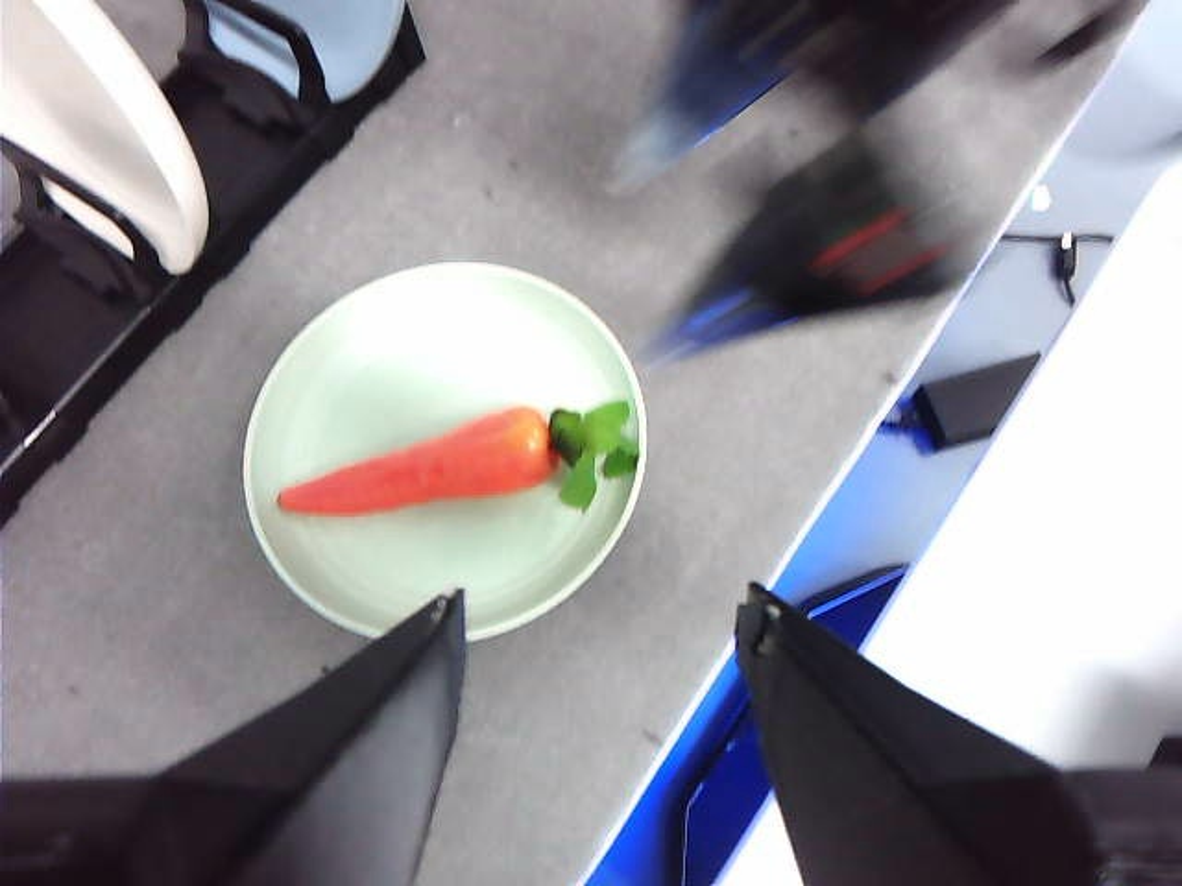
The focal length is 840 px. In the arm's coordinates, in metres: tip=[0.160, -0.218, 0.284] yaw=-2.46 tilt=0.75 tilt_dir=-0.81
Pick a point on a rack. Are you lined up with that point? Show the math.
Rack: at (56, 370)
Going straight down, the gripper lands at: (652, 727)
Error right in the image ≈ -0.315 m
Error up in the image ≈ 0.185 m
Image right, in the arm's axes = (cos(yaw), sin(yaw)) = (cos(-2.46), sin(-2.46)) = (-0.777, -0.630)
Image up, in the arm's axes = (-sin(yaw), cos(yaw)) = (0.630, -0.777)
Move = error right · image right + error up · image up = -0.315 · (-0.777, -0.630) + 0.185 · (0.630, -0.777) = (0.361, 0.055) m
Target = tip + move = (0.160, -0.218) + (0.361, 0.055) = (0.521, -0.163) m
Length of the move = √(0.361² + 0.055²) = 0.365 m
Lined up (within 0.02 m)? 0.365 ≥ 0.02, so no
